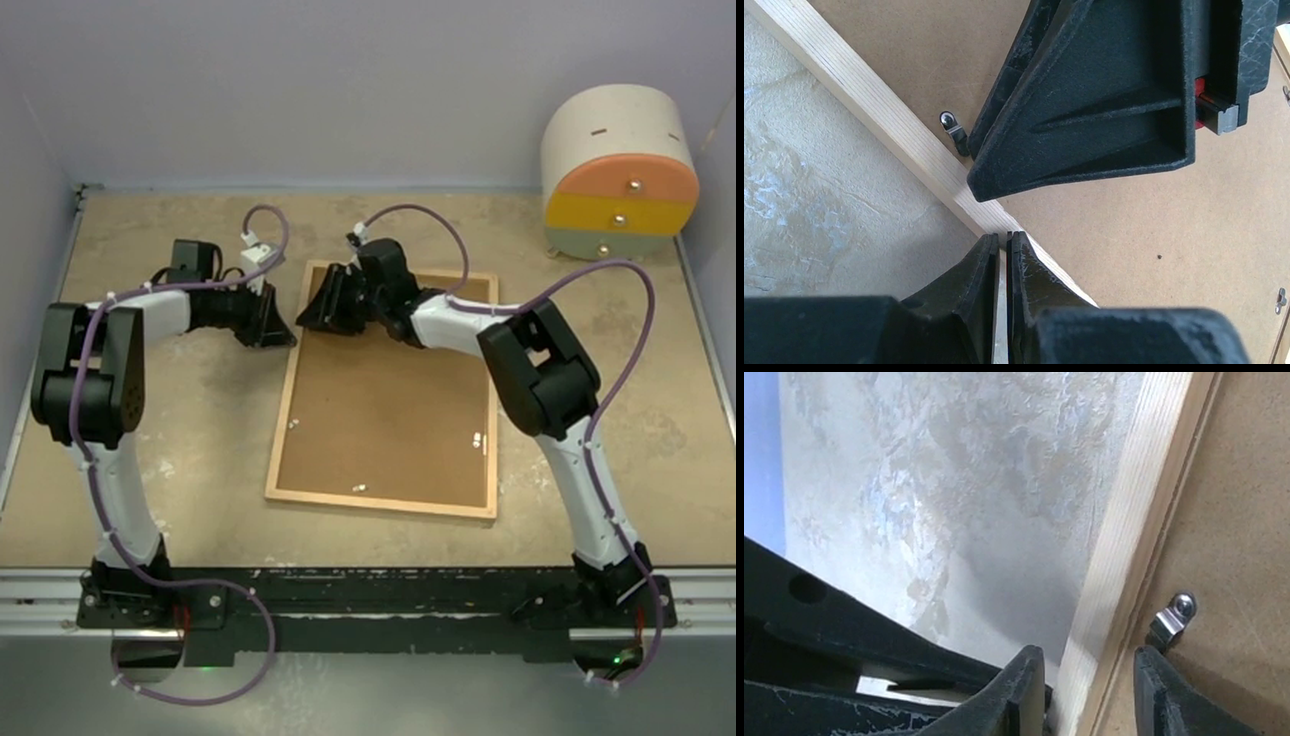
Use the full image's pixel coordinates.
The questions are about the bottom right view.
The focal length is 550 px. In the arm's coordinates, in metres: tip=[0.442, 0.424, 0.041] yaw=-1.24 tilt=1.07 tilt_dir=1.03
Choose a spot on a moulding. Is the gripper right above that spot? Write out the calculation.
Moulding: pixel (1156, 466)
Going straight down, the gripper lands at: (1107, 653)
Gap right in the image: about 0.020 m
Gap up in the image: about 0.050 m
Image right, in the arm's axes = (cos(yaw), sin(yaw)) = (cos(-1.24), sin(-1.24)) = (0.325, -0.946)
Image up, in the arm's axes = (-sin(yaw), cos(yaw)) = (0.946, 0.325)
Move = gap right * image right + gap up * image up = 0.020 * (0.325, -0.946) + 0.050 * (0.946, 0.325) = (0.054, -0.003) m
New position = tip + move = (0.442, 0.424) + (0.054, -0.003) = (0.496, 0.421) m
Length of the move = sqrt(0.054^2 + (-0.003)^2) = 0.054 m
Lined up (within 0.02 m)? 0.054 >= 0.02, so no
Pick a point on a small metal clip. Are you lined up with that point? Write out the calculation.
Small metal clip: pixel (1172, 620)
Going straight down, the gripper lands at: (1107, 653)
Gap right in the image: about 0.017 m
Gap up in the image: about 0.011 m
Image right, in the arm's axes = (cos(yaw), sin(yaw)) = (cos(-1.24), sin(-1.24)) = (0.325, -0.946)
Image up, in the arm's axes = (-sin(yaw), cos(yaw)) = (0.946, 0.325)
Move = gap right * image right + gap up * image up = 0.017 * (0.325, -0.946) + 0.011 * (0.946, 0.325) = (0.016, -0.013) m
New position = tip + move = (0.442, 0.424) + (0.016, -0.013) = (0.458, 0.411) m
Length of the move = sqrt(0.016^2 + (-0.013)^2) = 0.021 m
Lined up (within 0.02 m)? 0.021 >= 0.02, so no
